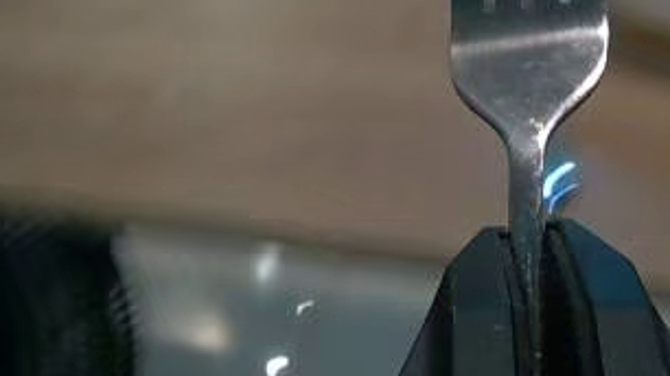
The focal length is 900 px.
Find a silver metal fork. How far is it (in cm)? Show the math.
Position in the image: (528, 51)
Edge pixels: (452, 50), (605, 50)
Size in the image = 605 - 452 = 153 px
True size ~ 2.2 cm
Distance from the camera = focal length * true size / size in the image = 900 * 2.2 / 153 = 12.9 cm
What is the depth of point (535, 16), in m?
0.13
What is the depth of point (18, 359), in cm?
61.3
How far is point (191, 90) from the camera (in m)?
0.39
